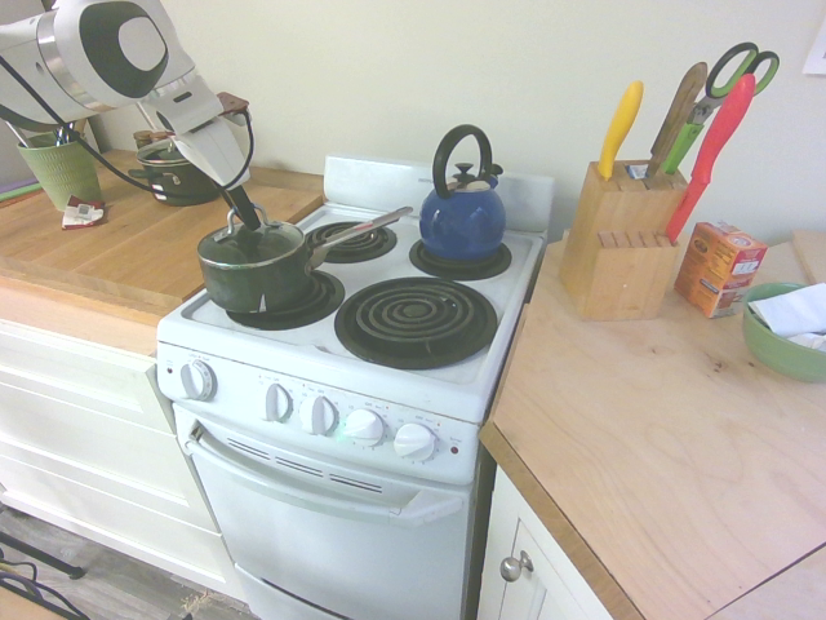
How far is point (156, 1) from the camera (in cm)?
55.3
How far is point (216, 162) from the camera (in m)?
0.593
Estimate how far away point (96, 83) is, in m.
0.484
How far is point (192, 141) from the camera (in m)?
0.576
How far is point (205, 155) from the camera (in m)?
0.585
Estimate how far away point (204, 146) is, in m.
0.581
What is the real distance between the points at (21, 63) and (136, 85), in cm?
9.9
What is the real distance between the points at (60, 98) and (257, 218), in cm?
27.7
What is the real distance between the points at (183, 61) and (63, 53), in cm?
14.3
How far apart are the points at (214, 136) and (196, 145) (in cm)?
2.3
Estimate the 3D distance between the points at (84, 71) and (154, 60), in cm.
6.9
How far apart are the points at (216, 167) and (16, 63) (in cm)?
19.8
